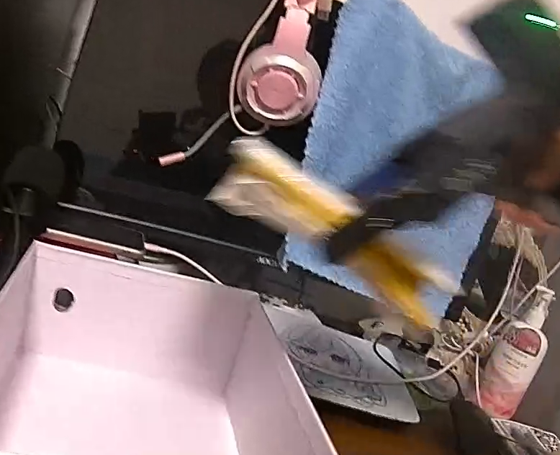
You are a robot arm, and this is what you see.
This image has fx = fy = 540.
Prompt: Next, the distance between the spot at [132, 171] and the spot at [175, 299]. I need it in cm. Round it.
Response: around 22 centimeters

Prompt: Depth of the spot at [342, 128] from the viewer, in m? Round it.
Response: around 0.63 meters

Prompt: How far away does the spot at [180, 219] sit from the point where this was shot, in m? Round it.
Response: around 0.65 meters

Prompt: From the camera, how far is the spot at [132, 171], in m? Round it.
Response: around 0.63 meters

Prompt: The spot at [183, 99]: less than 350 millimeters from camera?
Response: no

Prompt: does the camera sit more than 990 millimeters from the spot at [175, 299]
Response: no

